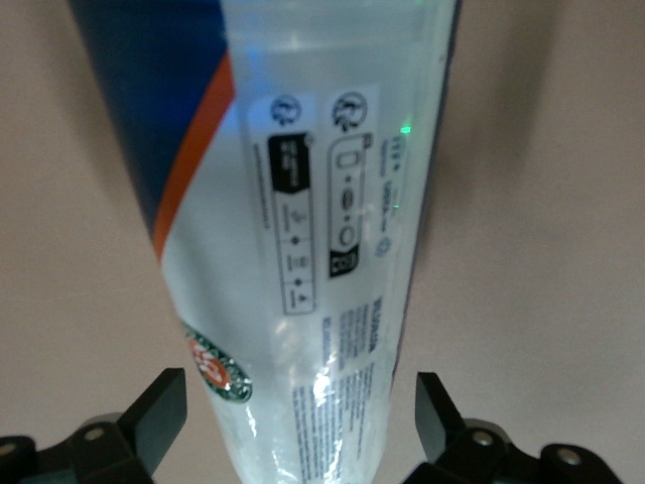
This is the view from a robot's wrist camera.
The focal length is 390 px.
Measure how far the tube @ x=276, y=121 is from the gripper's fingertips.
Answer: 133 mm
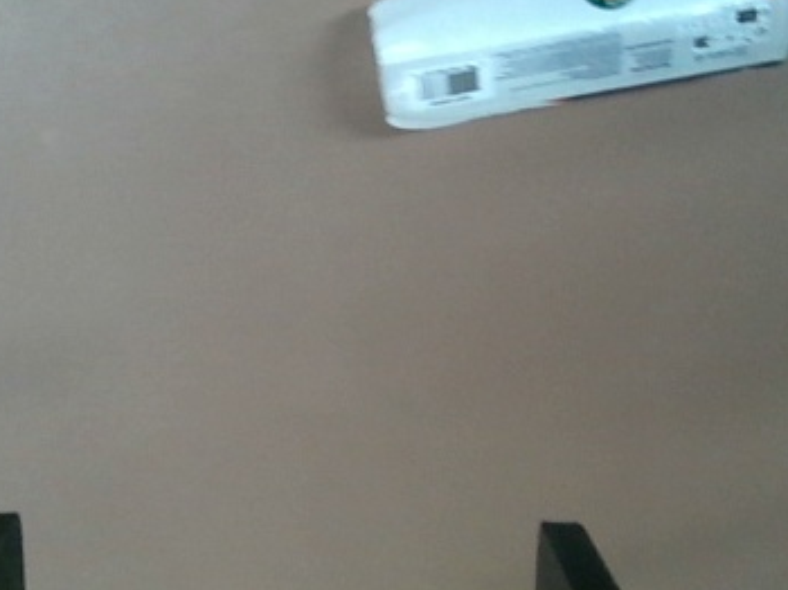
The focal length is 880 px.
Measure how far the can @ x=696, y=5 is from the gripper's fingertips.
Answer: 368 mm
